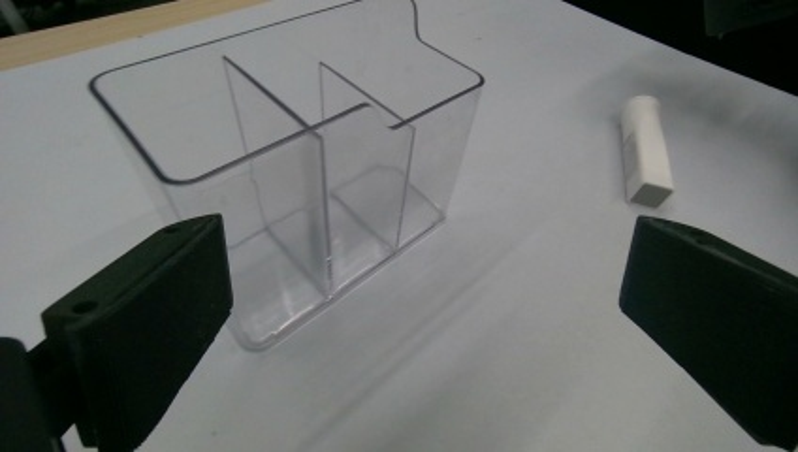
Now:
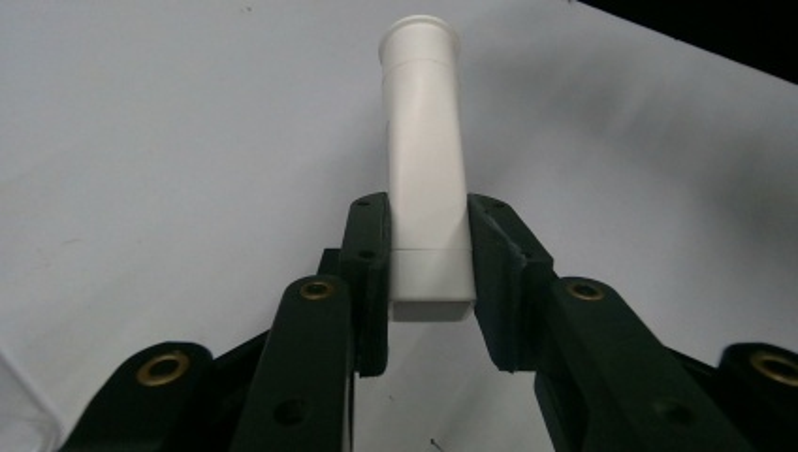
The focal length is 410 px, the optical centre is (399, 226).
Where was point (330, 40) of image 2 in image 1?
[537, 58]
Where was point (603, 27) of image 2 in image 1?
[719, 68]
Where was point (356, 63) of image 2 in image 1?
[556, 72]
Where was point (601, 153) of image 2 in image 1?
[724, 138]
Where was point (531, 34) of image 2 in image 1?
[668, 68]
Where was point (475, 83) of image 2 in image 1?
[634, 91]
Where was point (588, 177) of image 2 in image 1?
[716, 149]
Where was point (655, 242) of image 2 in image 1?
[765, 187]
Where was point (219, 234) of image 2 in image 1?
[502, 145]
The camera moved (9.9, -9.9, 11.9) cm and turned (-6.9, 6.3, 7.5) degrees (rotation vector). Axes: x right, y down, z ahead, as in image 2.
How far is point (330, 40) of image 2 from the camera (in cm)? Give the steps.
Same point in image 1: (537, 58)
Lens distortion: small
Without the rotation = (537, 58) rotated by (6.9, -6.3, -7.5) degrees = (468, -12)
Disparity in x = 468 - 330 = 138 px
Pixels from centre = 468 - 399 = 69 px
Depth = (focal length · move right - pixels from centre · move ahead) / disparity = (410 · 9.9 - 69 · 11.9) / 138 = (4059 - 821.1) / 138 = 3237.9 / 138 = 23.5 cm
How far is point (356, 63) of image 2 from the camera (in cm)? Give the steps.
Same point in image 1: (556, 72)
Lens distortion: small
Without the rotation = (556, 72) rotated by (6.9, -6.3, -7.5) degrees = (489, 2)
Disparity in x = 489 - 356 = 133 px
Pixels from centre = 489 - 399 = 90 px
Depth = (focal length · move right - pixels from centre · move ahead) / disparity = (410 · 9.9 - 90 · 11.9) / 133 = (4059 - 1071) / 133 = 2988 / 133 = 22.5 cm
